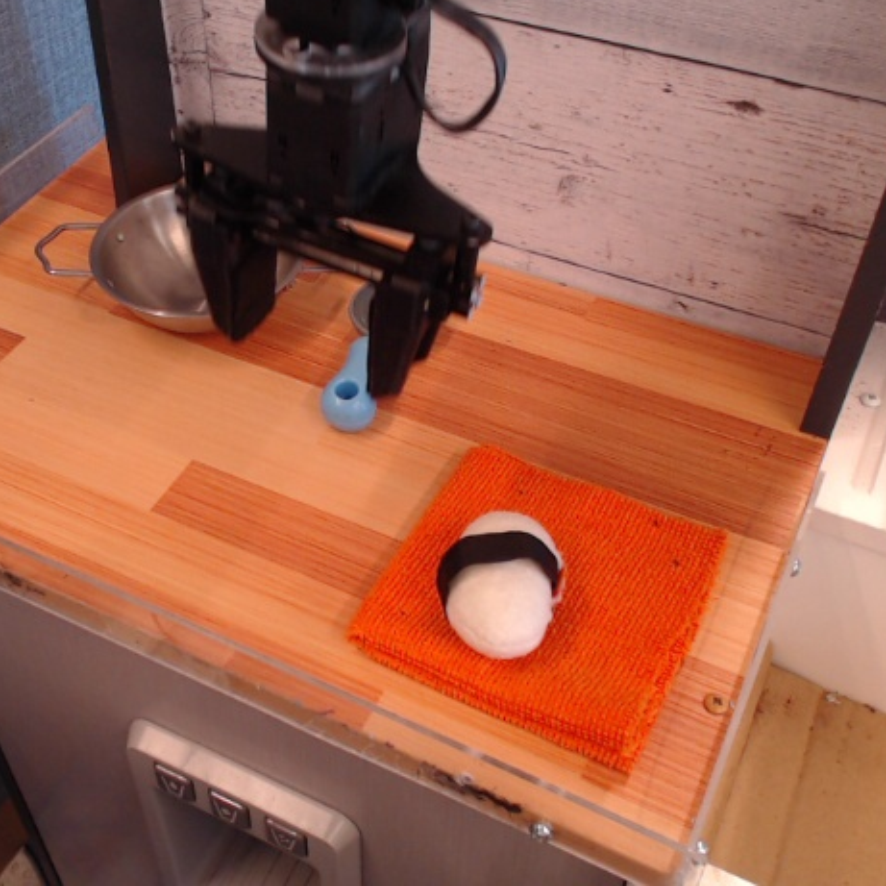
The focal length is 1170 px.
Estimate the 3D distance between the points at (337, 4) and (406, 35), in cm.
2.7
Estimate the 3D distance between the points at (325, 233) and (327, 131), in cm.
4.3
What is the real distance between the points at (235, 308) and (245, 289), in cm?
0.7
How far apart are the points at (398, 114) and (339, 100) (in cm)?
3.2
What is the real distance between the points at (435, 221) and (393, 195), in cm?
1.7
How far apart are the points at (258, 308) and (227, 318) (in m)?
0.017
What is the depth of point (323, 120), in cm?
30.9
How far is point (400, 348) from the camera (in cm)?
34.4
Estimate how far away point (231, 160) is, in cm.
34.1
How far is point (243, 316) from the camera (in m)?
0.380
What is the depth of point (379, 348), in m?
0.349
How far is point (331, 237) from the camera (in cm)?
34.7
